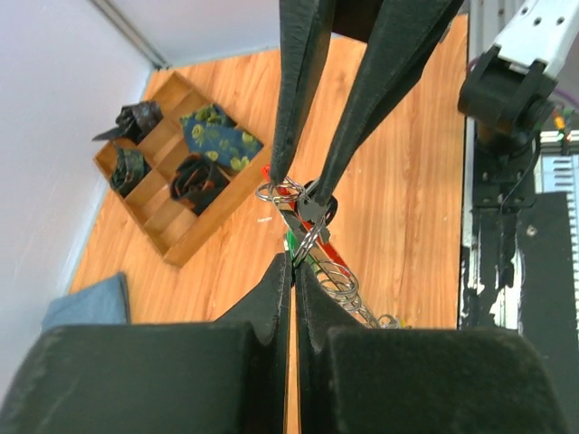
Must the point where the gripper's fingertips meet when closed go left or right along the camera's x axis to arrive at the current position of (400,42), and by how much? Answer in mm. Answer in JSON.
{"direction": "right", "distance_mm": 32}

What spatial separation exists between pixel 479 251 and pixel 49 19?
857 millimetres

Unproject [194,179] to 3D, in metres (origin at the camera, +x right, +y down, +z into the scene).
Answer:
(-0.171, -0.070, 0.603)

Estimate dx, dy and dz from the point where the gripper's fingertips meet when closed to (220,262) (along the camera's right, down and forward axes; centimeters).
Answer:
(-12.3, 5.2, 43.7)

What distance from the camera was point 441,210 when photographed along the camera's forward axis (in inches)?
18.87

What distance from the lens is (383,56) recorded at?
0.353 ft

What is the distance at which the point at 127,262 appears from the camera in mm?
666

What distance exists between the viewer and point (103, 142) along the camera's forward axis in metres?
0.789

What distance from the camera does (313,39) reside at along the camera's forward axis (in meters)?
0.112

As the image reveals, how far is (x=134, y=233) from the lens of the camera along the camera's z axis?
27.04 inches

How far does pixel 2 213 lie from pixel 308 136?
0.555m

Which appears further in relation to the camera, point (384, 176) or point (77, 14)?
point (77, 14)

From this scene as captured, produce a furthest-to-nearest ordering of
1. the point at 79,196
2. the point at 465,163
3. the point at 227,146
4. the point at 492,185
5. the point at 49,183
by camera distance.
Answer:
the point at 79,196 > the point at 49,183 > the point at 227,146 > the point at 465,163 > the point at 492,185

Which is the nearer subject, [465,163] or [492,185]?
[492,185]

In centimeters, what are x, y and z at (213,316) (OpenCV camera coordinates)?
(-12.9, 15.0, 55.4)

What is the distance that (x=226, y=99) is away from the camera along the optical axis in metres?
0.727

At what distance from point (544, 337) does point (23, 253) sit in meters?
0.824

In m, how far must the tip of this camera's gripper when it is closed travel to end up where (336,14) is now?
0.108

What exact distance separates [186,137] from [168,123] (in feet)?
0.382

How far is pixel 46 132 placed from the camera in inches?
26.57

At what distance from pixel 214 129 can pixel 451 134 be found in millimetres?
381

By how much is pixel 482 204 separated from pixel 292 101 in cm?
41.7

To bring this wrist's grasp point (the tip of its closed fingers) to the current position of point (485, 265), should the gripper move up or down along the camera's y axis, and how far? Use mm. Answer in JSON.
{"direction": "down", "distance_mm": 37}

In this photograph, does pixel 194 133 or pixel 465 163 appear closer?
pixel 465 163

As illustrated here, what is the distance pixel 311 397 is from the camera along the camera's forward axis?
0.055 meters

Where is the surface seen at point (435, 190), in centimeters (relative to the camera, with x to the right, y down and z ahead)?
(19.7, -4.2, 49.3)

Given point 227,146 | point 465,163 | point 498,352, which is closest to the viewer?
point 498,352
